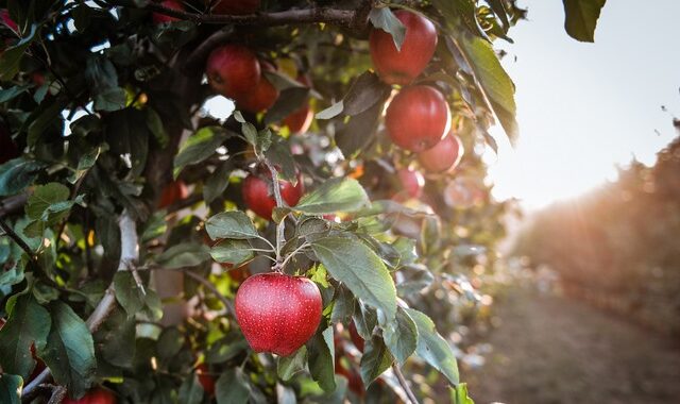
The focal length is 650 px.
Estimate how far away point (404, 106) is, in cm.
73.7
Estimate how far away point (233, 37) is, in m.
0.757
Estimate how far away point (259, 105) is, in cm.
81.6
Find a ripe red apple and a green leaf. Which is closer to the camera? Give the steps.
Ripe red apple: pixel (277, 312), depth ≈ 52.6 cm
Green leaf: pixel (493, 81), depth ≈ 60.0 cm
Depths: 52.6 < 60.0
Answer: ripe red apple
